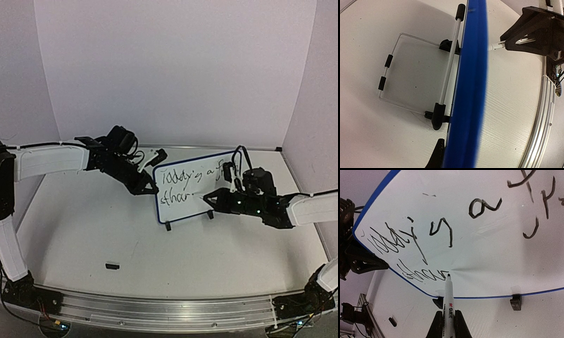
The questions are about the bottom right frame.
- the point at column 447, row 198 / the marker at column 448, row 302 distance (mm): 86
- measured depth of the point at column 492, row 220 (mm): 83
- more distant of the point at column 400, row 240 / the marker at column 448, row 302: point at column 400, row 240
